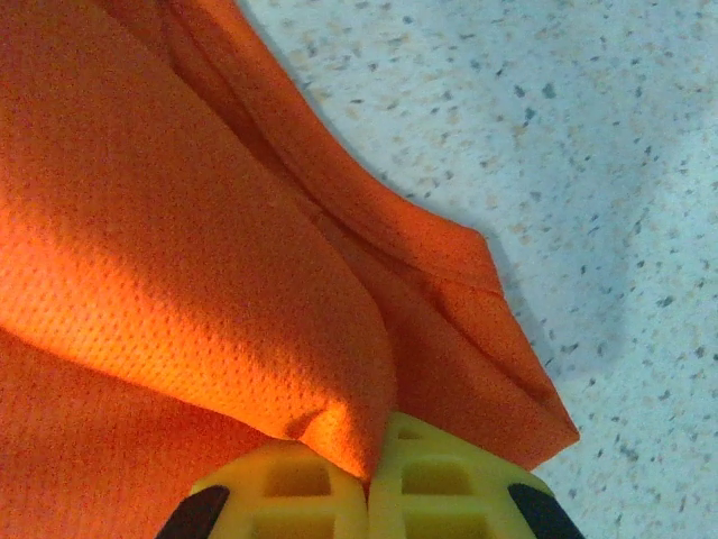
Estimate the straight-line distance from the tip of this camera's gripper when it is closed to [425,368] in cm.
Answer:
2.4

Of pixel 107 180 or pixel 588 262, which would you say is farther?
pixel 588 262

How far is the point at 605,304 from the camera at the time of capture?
0.417 ft

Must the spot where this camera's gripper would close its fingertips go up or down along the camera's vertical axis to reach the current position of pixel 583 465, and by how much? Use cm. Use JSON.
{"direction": "down", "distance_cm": 2.1}

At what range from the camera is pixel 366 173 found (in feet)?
0.361

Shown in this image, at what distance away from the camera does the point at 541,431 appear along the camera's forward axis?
11.3cm

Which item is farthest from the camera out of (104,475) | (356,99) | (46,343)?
(356,99)

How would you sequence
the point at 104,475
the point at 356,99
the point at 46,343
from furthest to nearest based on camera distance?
the point at 356,99 → the point at 104,475 → the point at 46,343

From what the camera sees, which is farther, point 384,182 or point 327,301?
point 384,182

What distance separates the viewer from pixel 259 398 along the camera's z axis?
0.217 ft

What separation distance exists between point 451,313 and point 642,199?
0.070m

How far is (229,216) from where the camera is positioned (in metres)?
0.071

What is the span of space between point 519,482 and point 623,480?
3.63 inches

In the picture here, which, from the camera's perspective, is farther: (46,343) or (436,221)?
(436,221)

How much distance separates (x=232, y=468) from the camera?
68mm

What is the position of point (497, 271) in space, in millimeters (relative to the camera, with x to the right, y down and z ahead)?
(37, -1, 120)

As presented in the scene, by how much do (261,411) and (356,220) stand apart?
5.6cm

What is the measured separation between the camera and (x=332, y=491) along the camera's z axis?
62mm

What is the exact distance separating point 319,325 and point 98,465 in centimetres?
5.9

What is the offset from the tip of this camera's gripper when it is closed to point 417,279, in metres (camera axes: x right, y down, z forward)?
(0.013, -0.033, 0.019)

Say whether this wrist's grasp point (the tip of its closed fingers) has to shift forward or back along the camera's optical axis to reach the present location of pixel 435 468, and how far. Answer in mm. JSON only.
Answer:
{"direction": "back", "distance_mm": 22}

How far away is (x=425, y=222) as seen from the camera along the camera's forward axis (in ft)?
0.369

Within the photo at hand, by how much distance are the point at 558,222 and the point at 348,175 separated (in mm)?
61

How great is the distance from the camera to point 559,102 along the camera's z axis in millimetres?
123

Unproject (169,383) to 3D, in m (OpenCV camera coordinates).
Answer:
(-0.028, 0.016, 0.065)

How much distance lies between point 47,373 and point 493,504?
87 millimetres

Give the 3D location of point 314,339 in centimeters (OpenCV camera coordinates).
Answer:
(-0.7, 1.0, 7.0)
